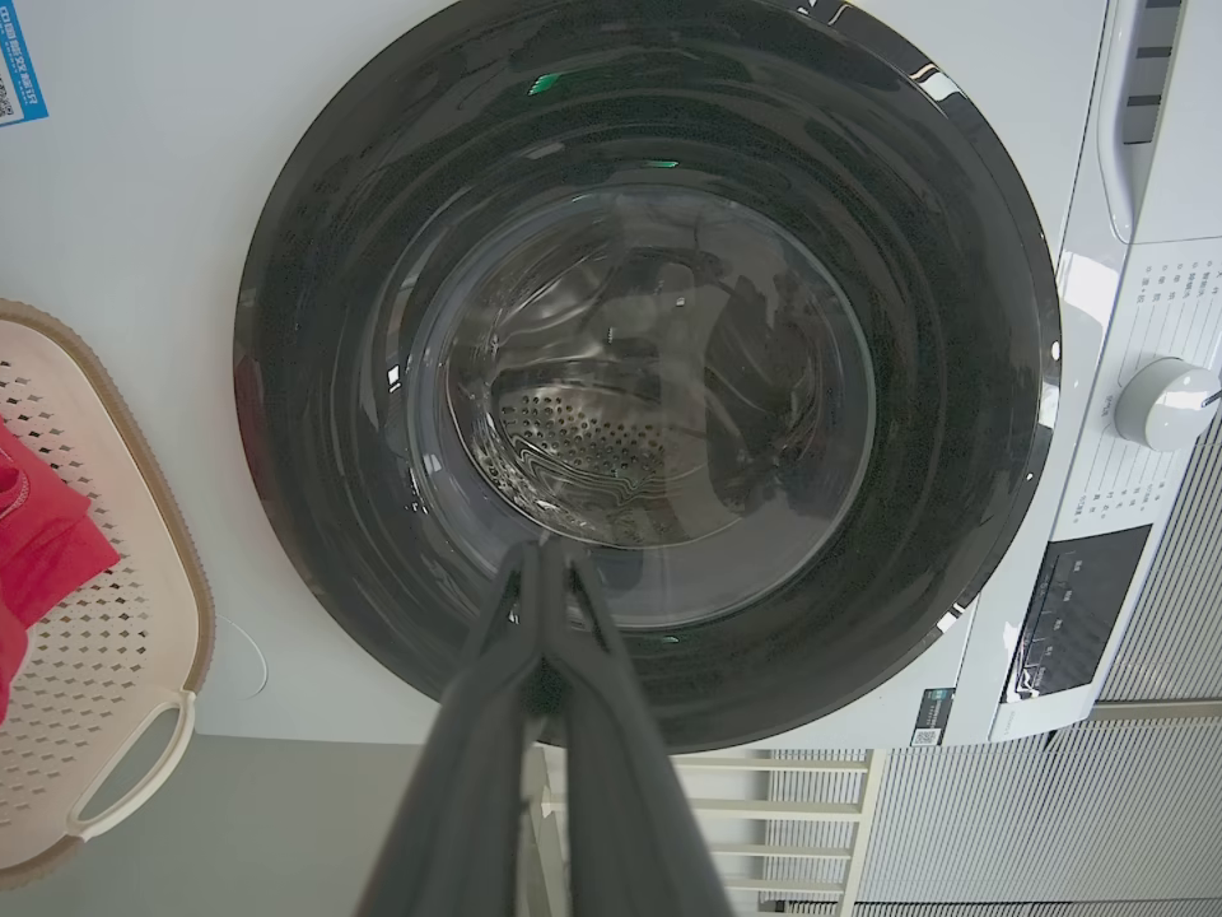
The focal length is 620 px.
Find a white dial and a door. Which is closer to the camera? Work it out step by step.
White dial: pixel (1166, 404), depth ≈ 33.3 cm
Door: pixel (637, 369), depth ≈ 40.4 cm
Depths: 33.3 < 40.4
Answer: white dial
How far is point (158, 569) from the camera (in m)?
0.427
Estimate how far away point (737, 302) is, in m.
0.367
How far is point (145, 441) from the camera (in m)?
0.395
